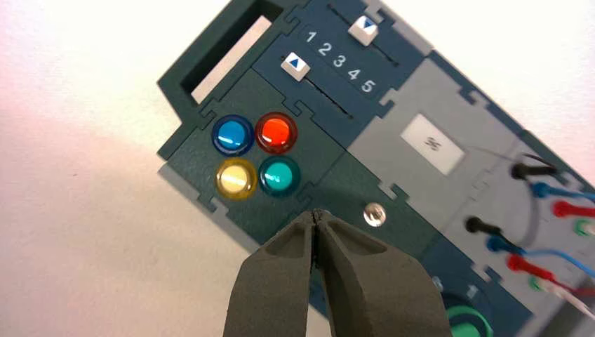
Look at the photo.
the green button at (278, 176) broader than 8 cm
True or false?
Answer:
false
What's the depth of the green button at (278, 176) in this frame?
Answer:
approximately 22 cm
